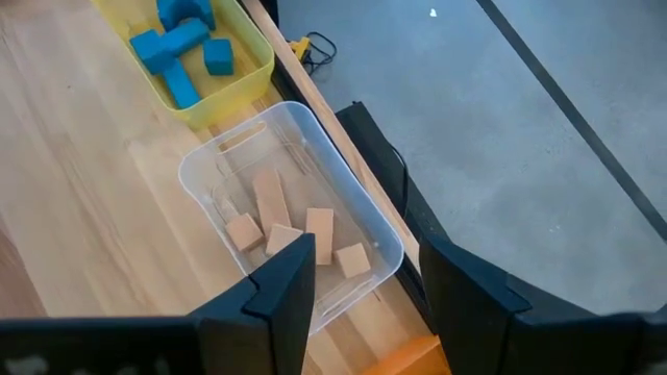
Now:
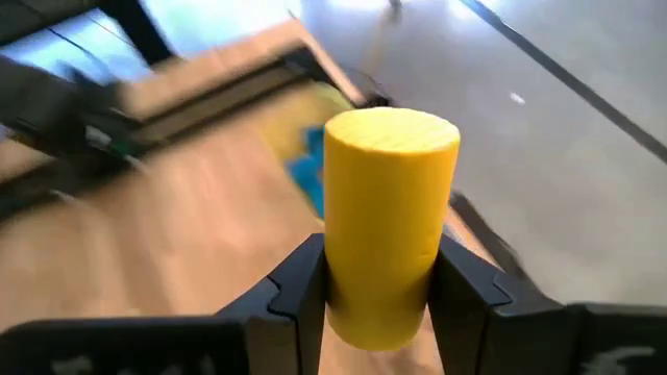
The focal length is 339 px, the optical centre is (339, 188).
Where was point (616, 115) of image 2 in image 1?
[517, 40]
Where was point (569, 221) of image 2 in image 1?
[462, 138]
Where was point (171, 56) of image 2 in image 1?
out of view
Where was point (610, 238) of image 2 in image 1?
[492, 154]
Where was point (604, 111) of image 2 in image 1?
[508, 35]
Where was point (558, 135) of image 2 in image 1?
[464, 55]
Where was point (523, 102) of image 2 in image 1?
[438, 17]
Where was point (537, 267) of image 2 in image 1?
[430, 179]
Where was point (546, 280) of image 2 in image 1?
[436, 191]
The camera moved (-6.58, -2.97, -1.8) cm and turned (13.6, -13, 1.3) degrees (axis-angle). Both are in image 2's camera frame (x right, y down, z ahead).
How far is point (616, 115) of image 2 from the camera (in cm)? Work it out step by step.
In image 1: (517, 40)
Lens distortion: small
Without the rotation = (517, 40) rotated by (-13.6, 13, -1.3) degrees = (607, 108)
Shift in x = 607 − 616 = -9 px, too small to triangulate
Depth by eye ≈ 152.6 cm
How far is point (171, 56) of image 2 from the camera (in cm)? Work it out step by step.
In image 1: out of view, so can't triangulate
Depth by eye ≈ 80.5 cm
